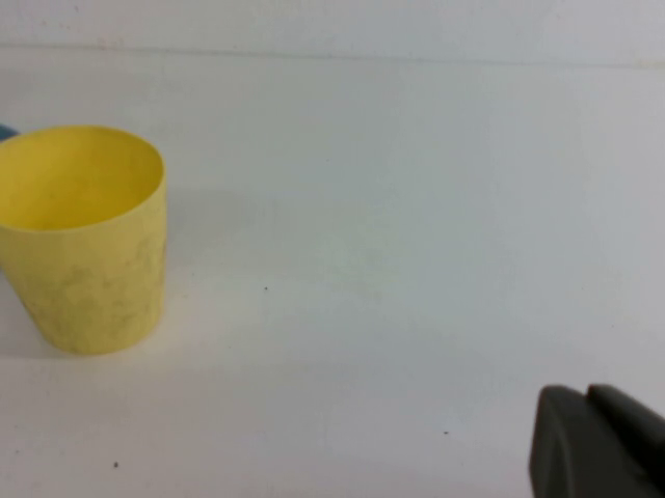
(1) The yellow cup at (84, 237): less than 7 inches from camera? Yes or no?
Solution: no
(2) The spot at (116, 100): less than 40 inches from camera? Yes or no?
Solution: yes
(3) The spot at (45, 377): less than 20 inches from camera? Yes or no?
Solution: yes
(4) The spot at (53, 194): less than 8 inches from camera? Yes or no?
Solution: no
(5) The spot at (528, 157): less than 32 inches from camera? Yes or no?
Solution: yes
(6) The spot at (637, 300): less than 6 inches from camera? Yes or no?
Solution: no
